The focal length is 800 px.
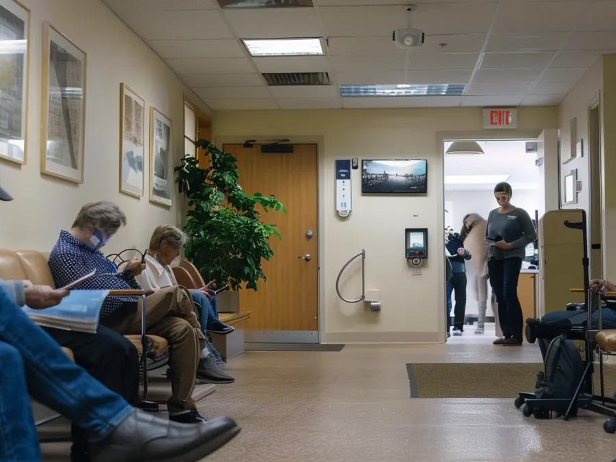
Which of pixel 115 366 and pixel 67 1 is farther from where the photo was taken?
pixel 67 1

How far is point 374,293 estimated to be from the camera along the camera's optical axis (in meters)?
8.56

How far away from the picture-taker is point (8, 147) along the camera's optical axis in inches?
147

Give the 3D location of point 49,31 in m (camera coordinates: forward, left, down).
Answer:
(4.25, 1.36, -1.05)

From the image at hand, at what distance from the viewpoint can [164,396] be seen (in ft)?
14.8

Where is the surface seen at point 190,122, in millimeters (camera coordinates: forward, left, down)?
(7932, 1160, -1077)

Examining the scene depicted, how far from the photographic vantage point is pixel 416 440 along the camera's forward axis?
10.7 ft

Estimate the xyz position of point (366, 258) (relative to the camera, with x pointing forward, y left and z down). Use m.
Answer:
(8.61, -0.63, 0.29)

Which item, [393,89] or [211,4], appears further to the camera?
[393,89]

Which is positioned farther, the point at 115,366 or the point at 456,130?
the point at 456,130

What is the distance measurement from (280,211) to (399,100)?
66.6 inches

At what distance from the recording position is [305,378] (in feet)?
17.7

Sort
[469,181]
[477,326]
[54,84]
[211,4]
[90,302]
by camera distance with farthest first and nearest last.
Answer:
[469,181], [477,326], [211,4], [54,84], [90,302]

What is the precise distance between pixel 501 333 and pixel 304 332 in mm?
2095

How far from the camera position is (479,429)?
11.4 ft

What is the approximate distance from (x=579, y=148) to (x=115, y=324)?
5131mm

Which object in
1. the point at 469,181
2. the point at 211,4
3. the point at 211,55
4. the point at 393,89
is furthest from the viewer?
the point at 469,181

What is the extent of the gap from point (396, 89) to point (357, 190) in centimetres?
132

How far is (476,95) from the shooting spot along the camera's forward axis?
8.04 m

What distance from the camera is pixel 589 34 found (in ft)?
19.3

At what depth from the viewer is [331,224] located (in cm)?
868

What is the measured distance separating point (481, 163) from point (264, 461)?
1077 centimetres

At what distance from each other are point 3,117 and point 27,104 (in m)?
0.26
